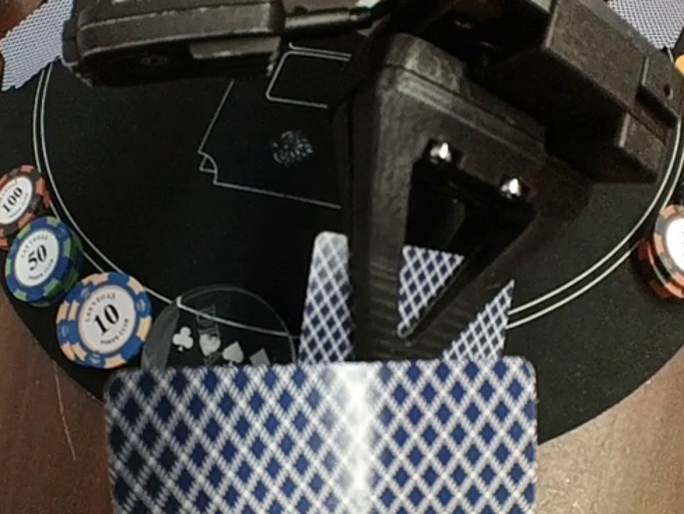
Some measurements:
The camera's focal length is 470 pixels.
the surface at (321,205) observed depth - 7.7 inches
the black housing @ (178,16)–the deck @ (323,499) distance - 3.9 inches
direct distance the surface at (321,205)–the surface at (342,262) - 2.9 inches
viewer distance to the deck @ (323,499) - 2.2 inches
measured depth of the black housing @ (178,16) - 3.6 inches
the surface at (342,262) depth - 4.9 inches
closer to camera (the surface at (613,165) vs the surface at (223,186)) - the surface at (613,165)
